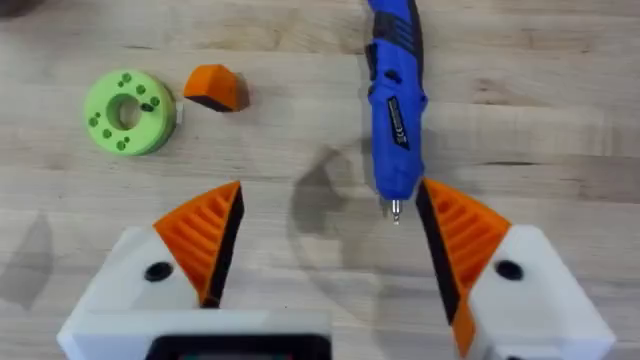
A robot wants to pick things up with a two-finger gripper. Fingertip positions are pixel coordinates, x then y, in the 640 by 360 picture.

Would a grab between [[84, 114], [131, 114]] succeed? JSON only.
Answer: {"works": true}

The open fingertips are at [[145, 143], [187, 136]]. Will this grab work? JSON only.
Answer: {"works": false, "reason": "finger_hits_object"}

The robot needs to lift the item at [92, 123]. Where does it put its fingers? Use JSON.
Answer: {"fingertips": [[134, 113], [145, 64]]}

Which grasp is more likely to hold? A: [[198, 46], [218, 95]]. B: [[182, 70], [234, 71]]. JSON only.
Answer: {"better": "B", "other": "finger_hits_object"}

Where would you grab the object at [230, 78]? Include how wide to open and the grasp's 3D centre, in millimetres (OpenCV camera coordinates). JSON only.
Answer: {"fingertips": [[179, 84], [238, 88]], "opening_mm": 55, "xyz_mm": [-104, -80, 329]}

